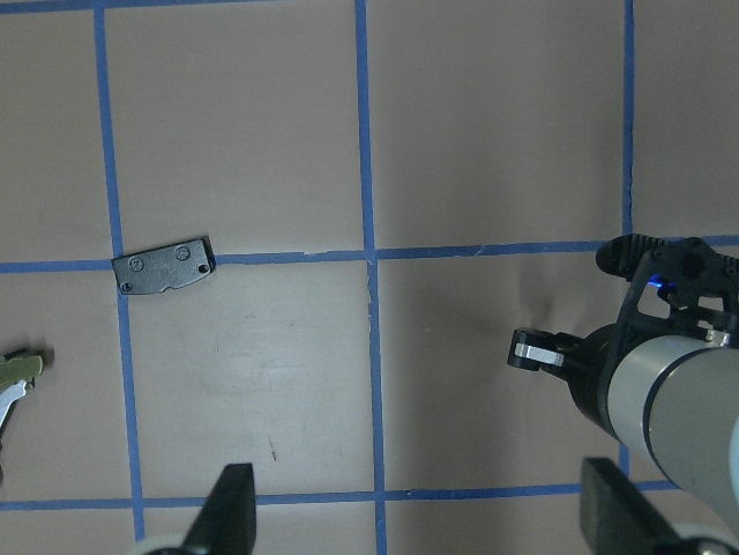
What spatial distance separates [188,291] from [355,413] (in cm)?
20.0

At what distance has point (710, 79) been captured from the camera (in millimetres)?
493

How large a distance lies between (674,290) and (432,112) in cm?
27.2

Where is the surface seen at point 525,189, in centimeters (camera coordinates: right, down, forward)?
(14.4, -8.5, 50.4)

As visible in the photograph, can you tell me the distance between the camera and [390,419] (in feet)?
1.727

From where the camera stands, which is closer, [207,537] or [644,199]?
[207,537]

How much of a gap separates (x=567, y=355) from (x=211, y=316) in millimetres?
326

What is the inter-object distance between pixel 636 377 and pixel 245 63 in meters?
0.417

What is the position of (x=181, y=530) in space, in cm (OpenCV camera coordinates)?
(-19.2, 25.2, 53.9)

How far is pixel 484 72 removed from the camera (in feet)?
1.621

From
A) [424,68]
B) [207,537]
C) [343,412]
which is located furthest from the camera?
[343,412]

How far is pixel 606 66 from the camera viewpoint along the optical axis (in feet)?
1.616

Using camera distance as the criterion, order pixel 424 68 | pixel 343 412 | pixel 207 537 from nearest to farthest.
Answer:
1. pixel 207 537
2. pixel 424 68
3. pixel 343 412

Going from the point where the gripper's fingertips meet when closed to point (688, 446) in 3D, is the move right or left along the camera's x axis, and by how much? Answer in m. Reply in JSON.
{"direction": "right", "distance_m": 0.130}

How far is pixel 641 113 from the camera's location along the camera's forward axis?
1.629ft

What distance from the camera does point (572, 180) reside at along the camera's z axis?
503 millimetres

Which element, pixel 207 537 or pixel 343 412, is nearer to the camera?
pixel 207 537

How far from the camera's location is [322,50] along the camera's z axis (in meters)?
0.493

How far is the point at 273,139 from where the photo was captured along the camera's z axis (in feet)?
1.644

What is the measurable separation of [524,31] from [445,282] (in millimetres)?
241

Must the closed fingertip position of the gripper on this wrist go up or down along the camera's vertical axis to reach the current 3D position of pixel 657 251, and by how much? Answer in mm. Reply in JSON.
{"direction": "up", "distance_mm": 74}

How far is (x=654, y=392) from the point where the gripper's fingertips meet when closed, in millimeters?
172

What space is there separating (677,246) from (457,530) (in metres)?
0.360

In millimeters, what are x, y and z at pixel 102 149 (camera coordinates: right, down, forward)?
(-254, -122, 503)

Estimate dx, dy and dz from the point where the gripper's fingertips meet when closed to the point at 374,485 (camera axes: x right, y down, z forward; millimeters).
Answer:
(-10, 147, 373)

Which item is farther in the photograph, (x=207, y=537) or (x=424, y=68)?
(x=424, y=68)

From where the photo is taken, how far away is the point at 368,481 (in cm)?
53.3
